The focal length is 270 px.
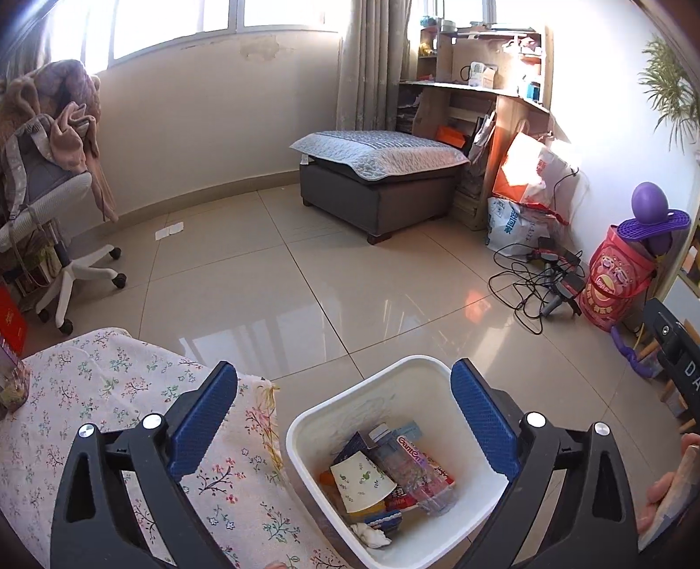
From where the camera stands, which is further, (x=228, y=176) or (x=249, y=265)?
(x=228, y=176)

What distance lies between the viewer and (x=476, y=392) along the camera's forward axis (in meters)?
0.086

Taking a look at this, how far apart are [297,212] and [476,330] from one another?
997 mm

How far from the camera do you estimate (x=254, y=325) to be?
0.736 metres

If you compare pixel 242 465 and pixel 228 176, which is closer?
pixel 242 465

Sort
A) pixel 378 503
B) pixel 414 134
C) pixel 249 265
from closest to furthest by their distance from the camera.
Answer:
pixel 378 503, pixel 249 265, pixel 414 134

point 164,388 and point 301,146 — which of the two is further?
point 301,146

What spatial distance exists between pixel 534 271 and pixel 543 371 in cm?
53.7

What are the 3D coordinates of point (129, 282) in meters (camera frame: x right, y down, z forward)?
(-0.919, -0.013, 0.859)

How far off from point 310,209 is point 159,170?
995 mm

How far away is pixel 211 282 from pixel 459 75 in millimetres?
1790

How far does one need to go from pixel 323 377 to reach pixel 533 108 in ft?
4.675

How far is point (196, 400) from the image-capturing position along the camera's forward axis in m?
0.077

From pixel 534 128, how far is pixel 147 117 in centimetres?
207.2

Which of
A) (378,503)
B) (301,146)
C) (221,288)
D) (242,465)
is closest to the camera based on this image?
(242,465)

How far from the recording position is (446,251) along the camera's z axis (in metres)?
1.066

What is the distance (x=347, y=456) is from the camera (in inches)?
15.03

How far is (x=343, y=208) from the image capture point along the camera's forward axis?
112.6cm

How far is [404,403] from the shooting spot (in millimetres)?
392

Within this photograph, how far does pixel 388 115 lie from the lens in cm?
142.4

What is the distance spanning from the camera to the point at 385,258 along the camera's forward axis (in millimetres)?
1012

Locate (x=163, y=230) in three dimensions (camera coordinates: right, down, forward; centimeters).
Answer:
(-100.8, -30.0, 120.4)

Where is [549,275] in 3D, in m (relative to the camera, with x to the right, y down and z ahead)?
(0.817, -0.040, 0.897)
